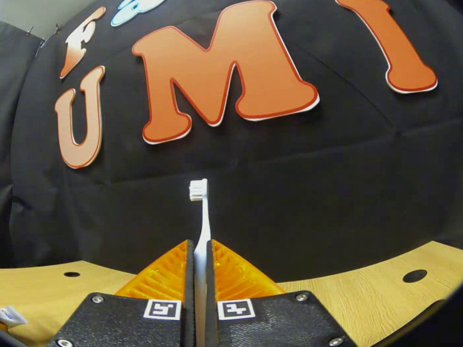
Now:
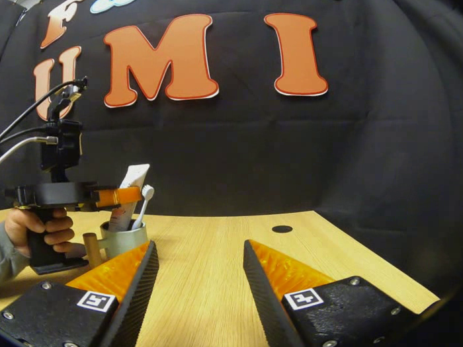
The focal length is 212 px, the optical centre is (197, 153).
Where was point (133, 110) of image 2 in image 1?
[188, 145]
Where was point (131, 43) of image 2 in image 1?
[170, 47]
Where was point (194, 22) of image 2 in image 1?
[253, 9]
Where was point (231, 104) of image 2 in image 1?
[338, 116]
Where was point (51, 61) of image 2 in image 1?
[72, 92]
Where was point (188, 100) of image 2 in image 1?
[274, 119]
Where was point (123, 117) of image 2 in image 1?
[174, 158]
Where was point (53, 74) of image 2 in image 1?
[76, 107]
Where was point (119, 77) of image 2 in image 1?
[160, 96]
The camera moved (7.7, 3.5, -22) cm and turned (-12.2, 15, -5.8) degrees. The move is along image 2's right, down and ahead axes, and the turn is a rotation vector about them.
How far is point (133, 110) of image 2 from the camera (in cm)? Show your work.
Match in image 1: (188, 145)
Lens distortion: too large to triangulate
Depth by eye: about 58.3 cm
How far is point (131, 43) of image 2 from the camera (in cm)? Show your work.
Match in image 1: (170, 47)
Lens distortion: too large to triangulate
Depth by eye: about 53.4 cm
